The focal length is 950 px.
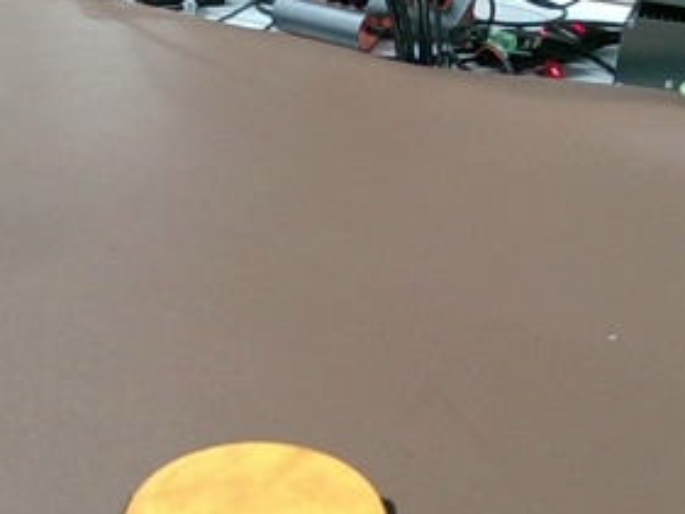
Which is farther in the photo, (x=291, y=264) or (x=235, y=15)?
(x=235, y=15)

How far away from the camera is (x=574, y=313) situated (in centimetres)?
36.2

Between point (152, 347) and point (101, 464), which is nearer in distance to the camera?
point (101, 464)

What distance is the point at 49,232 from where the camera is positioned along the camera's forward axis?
396mm

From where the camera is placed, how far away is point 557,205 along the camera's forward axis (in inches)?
18.02

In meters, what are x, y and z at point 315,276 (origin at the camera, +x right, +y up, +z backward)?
(-0.011, -0.008, -0.377)

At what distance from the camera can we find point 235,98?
1.919 feet

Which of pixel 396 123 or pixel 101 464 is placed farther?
pixel 396 123

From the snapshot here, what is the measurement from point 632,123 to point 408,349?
0.303 m

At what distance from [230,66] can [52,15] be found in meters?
0.210

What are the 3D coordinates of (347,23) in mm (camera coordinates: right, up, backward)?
(4, 191, -766)

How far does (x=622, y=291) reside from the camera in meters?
0.381

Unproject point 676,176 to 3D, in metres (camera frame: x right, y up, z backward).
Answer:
(0.174, 0.042, -0.495)

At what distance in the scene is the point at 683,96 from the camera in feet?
2.006

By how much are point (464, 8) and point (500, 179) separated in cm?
36.5

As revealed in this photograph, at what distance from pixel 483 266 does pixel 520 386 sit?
0.286ft

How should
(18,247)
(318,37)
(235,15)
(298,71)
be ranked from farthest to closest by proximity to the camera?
(235,15)
(318,37)
(298,71)
(18,247)

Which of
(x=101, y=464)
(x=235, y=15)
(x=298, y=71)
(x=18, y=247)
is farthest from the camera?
(x=235, y=15)

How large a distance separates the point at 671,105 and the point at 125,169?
1.120ft

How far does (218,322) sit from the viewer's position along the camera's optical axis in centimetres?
33.8

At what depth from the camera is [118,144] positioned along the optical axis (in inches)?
19.63

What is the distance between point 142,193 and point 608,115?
30.0cm

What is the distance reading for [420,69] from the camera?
0.681 meters
